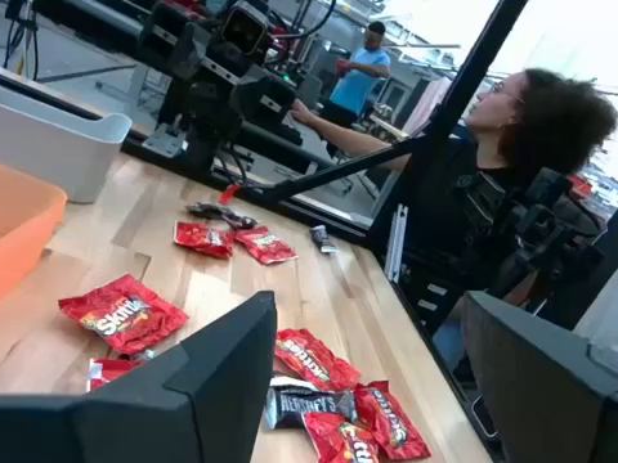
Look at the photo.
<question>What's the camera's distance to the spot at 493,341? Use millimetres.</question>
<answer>86 mm</answer>
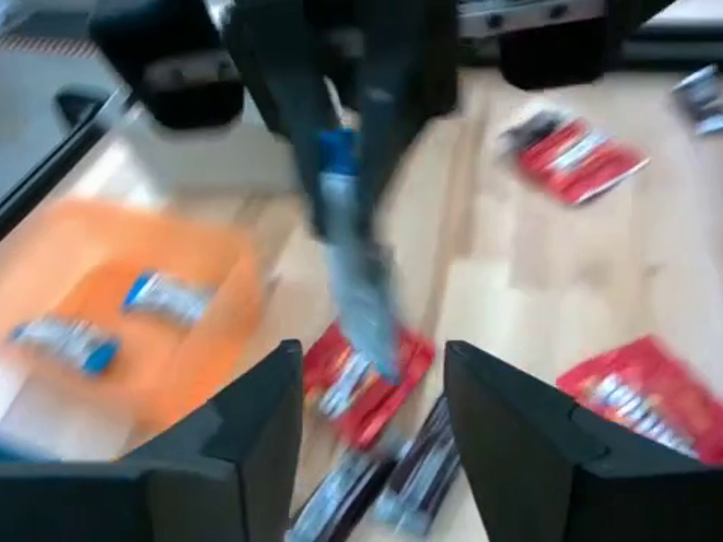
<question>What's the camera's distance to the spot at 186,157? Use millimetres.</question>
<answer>416 mm</answer>
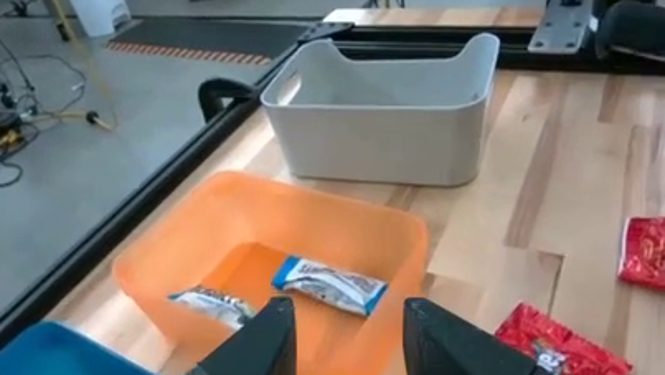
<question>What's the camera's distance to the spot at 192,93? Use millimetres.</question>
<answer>2747 mm</answer>
